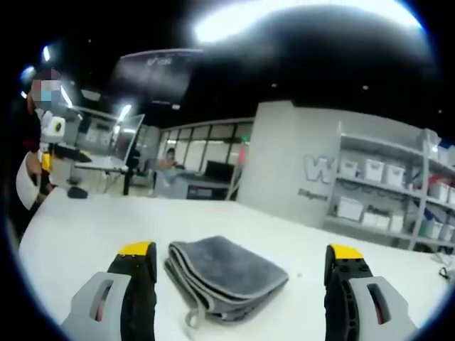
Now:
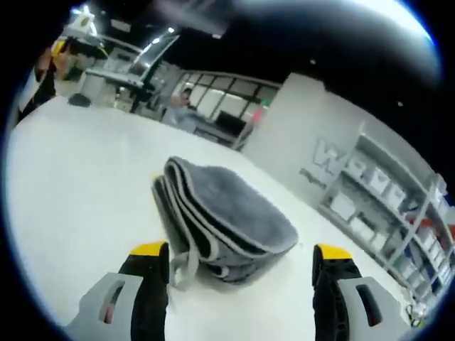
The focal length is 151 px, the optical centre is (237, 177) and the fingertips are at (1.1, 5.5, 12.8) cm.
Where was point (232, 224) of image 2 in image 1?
[222, 285]
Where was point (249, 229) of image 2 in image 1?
[238, 285]
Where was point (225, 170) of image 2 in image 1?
[216, 239]
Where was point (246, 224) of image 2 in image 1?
[236, 281]
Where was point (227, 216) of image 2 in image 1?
[219, 282]
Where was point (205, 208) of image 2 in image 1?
[203, 279]
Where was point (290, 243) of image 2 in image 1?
[276, 283]
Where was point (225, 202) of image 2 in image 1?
[217, 269]
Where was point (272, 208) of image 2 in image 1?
[260, 259]
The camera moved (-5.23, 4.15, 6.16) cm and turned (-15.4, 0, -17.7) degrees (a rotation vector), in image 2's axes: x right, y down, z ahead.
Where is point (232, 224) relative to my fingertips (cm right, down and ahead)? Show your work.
Same point in image 1: (222, 285)
Lens distortion: too large to triangulate
Depth ~ 13.6 cm
Right of the camera ~ -0.5 cm
Down from the camera ~ 4.4 cm
Offset = (right, down, depth) - fingertips = (-0.5, 4.4, 13.6) - (1.1, 5.5, 12.8) = (-1.6, -1.1, 0.8) cm
Is that point where the fingertips would close? maybe
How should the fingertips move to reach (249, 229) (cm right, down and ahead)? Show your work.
Same point in image 1: (238, 285)
Lens distortion: too large to triangulate
Depth ~ 14.1 cm
Right of the camera ~ 1.2 cm
Down from the camera ~ 5.1 cm
Offset = (right, down, depth) - fingertips = (1.2, 5.1, 14.1) - (1.1, 5.5, 12.8) = (0.1, -0.4, 1.3) cm
Is that point where the fingertips would close? maybe
